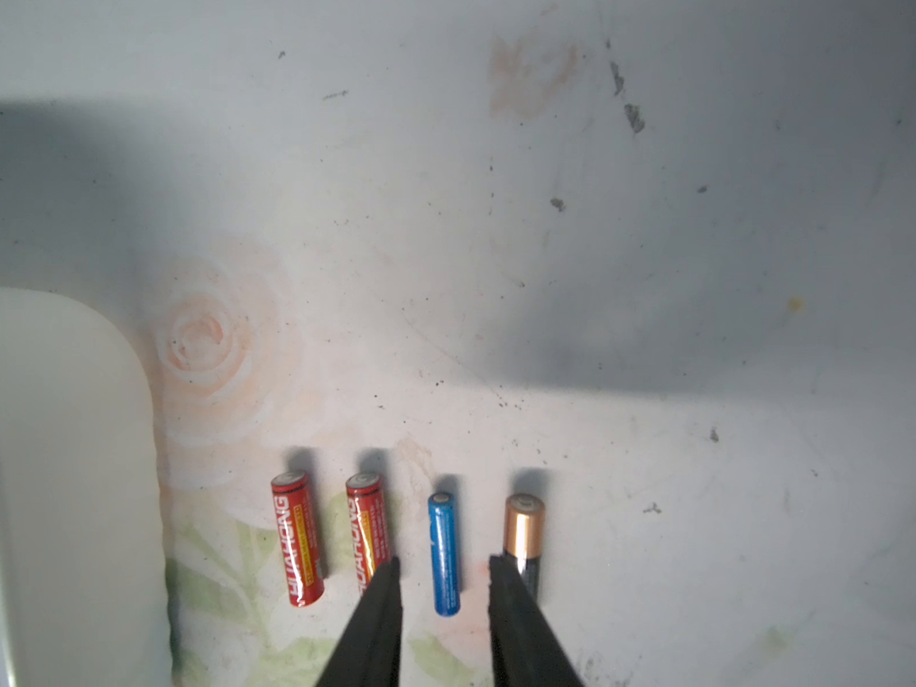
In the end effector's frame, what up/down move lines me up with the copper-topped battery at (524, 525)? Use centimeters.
The up/down offset of the copper-topped battery at (524, 525) from the tool axis, in gripper coordinates, is 2.5 centimeters down.
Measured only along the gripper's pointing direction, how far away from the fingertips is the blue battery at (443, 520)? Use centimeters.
Depth-wise, along the approach, the blue battery at (443, 520) lies in front of the fingers by 4.0 centimeters.
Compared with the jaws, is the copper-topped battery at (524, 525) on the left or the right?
To grasp the copper-topped battery at (524, 525), the jaws have to slide right.
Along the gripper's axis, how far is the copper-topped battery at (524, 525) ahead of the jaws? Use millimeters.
The remaining forward travel before the fingers are even with the copper-topped battery at (524, 525) is 34 millimeters.
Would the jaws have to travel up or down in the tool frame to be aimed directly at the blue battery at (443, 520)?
In the gripper's frame, the vertical direction toward the blue battery at (443, 520) is down.
